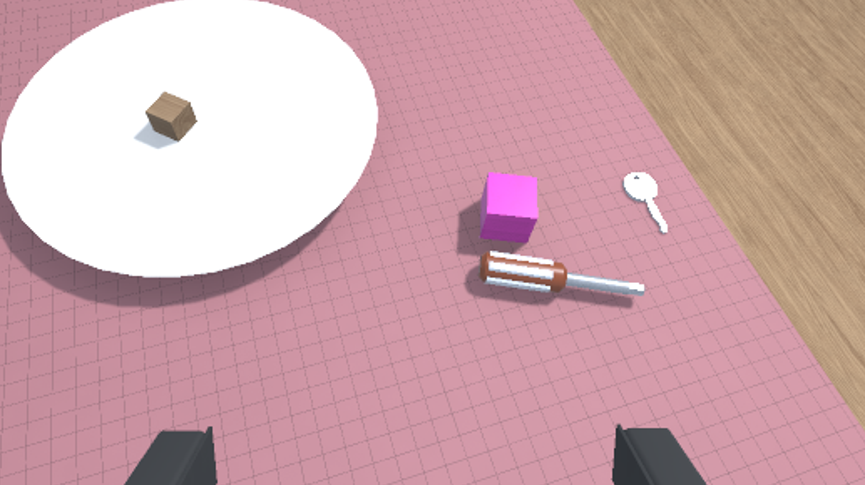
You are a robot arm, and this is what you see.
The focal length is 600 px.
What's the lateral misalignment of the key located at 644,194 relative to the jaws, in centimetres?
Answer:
It's 17.3 centimetres right.
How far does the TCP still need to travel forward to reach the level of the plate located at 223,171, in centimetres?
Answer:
I'd say 31.7 centimetres.
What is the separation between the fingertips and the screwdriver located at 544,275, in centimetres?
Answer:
Looks like 27.0 centimetres.
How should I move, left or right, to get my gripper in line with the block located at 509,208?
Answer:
That's right.
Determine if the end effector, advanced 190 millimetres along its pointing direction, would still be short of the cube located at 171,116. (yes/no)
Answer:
Yes
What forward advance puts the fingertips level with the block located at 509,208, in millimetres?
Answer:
Still 272 millimetres.
